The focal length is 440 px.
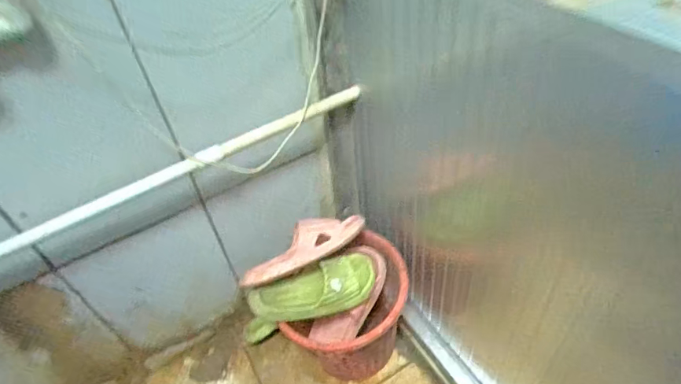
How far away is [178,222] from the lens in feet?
2.608

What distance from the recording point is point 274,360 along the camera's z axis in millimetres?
951

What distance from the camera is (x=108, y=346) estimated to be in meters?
0.880

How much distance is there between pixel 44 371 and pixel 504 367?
0.948m

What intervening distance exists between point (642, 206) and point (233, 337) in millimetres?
826

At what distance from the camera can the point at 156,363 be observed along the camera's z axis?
97.0 centimetres

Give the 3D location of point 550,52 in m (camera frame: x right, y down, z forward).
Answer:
(0.311, -0.207, 0.659)

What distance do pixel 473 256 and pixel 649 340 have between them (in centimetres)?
34.0

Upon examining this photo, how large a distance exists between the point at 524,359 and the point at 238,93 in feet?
2.711

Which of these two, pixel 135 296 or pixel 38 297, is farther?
pixel 135 296

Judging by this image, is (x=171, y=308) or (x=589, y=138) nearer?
(x=589, y=138)

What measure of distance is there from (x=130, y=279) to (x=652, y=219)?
898 millimetres

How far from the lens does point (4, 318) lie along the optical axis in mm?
696

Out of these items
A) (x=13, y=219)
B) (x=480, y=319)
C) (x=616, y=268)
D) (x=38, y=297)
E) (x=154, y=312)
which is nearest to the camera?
(x=13, y=219)

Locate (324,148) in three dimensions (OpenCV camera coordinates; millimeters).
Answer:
(-31, -83, 847)

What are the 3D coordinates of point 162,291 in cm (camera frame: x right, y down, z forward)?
(-36.1, 20.1, 89.8)

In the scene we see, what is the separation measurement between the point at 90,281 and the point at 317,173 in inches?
17.50

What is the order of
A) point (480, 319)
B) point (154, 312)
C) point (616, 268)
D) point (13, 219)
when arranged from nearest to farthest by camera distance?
point (13, 219) < point (616, 268) < point (154, 312) < point (480, 319)

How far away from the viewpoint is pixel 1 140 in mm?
575

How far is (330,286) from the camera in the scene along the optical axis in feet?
2.514

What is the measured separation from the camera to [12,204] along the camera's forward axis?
0.626 metres

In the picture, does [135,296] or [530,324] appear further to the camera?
[530,324]

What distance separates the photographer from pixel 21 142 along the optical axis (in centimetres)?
58.9
